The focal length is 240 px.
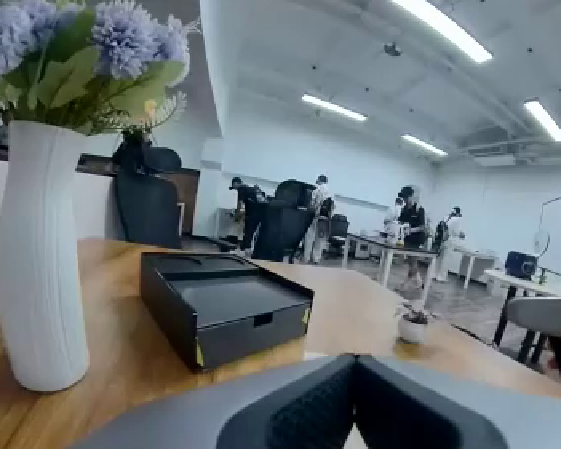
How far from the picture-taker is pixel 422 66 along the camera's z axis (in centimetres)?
268.8

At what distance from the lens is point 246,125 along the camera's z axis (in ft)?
16.706

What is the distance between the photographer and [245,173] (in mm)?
5144

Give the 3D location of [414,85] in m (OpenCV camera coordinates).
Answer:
(2.166, -2.484, 3.428)

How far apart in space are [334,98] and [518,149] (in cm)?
404.9

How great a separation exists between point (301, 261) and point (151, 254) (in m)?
4.191

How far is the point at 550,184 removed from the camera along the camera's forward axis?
2786 mm

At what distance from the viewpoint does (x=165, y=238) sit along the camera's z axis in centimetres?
121.3

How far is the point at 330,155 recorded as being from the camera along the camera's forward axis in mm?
5381

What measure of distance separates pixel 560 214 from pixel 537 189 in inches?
87.85

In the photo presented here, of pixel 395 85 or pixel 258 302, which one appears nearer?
pixel 258 302

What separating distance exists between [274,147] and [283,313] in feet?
17.024

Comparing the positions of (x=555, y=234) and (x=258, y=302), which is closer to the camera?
(x=258, y=302)

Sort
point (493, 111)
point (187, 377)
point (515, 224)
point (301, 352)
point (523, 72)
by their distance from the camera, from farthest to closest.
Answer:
point (515, 224), point (493, 111), point (523, 72), point (301, 352), point (187, 377)

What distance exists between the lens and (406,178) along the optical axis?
17.963ft

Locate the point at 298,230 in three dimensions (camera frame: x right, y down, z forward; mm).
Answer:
(120, 44, 1697)

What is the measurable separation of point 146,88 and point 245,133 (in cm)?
527.2

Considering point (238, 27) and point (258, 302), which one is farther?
point (238, 27)

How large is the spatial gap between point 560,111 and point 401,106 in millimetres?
3050

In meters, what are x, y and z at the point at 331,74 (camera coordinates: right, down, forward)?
(0.787, -2.723, 3.933)

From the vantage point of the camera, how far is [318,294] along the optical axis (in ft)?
1.976

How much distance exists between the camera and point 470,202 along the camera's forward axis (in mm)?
4484

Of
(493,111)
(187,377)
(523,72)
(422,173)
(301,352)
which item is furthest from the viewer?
(422,173)
